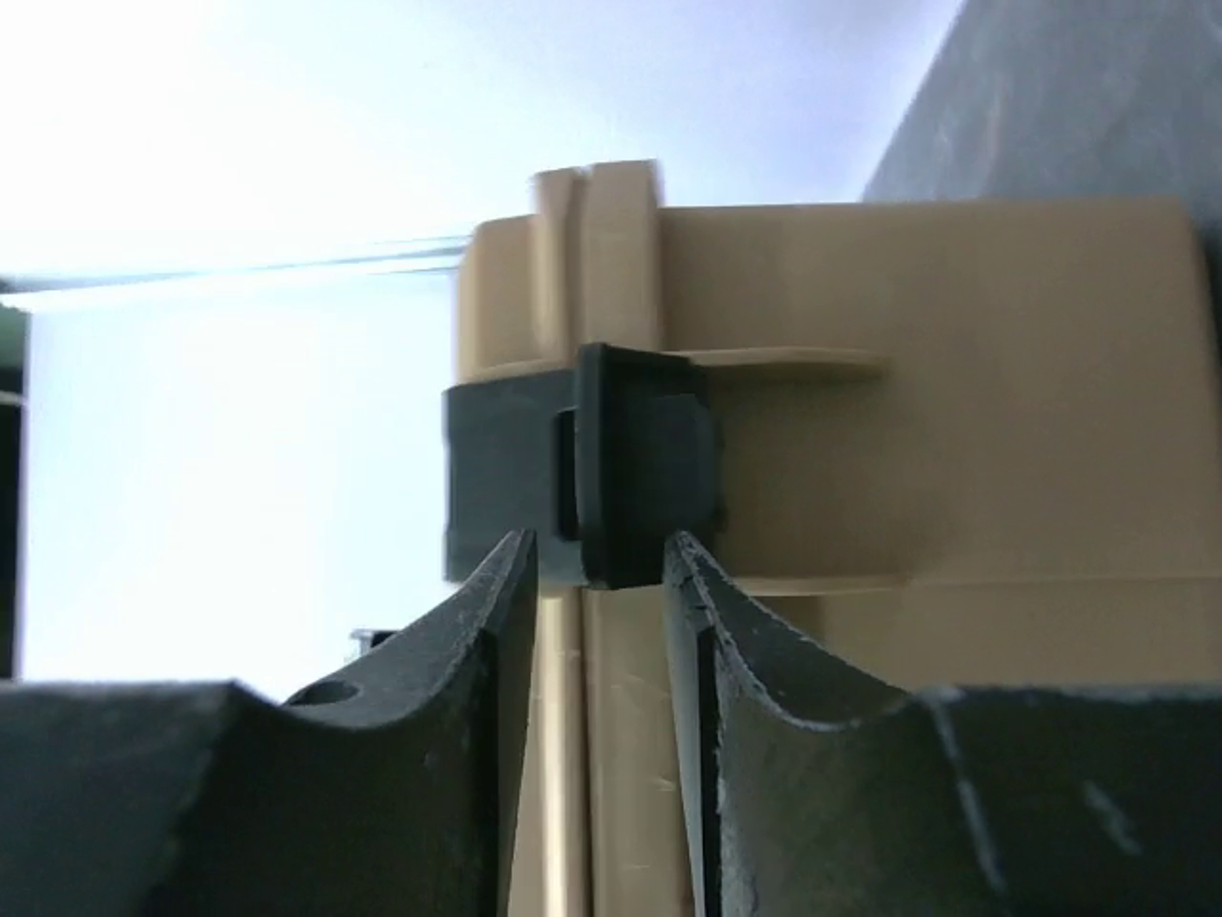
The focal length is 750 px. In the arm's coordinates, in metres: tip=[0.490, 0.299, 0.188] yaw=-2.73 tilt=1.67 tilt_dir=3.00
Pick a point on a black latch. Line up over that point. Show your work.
Black latch: at (638, 459)
Going straight down, the gripper lands at: (597, 549)
Offset right in the image ~ 0.017 m
Offset up in the image ~ -0.014 m (measured in the arm's xy plane; from this camera angle, the point appears above the landing spot)
Image right, in the arm's axes = (cos(yaw), sin(yaw)) = (cos(-2.73), sin(-2.73)) = (-0.916, -0.400)
Image up, in the arm's axes = (-sin(yaw), cos(yaw)) = (0.400, -0.916)
Move = offset right * image right + offset up * image up = 0.017 * (-0.916, -0.400) + (-0.014) * (0.400, -0.916) = (-0.021, 0.006) m
New position = tip + move = (0.490, 0.299) + (-0.021, 0.006) = (0.469, 0.305) m
Length of the move = sqrt((-0.021)**2 + 0.006**2) = 0.022 m
Lined up before moving (within 0.02 m)? 0.022 >= 0.02, so no
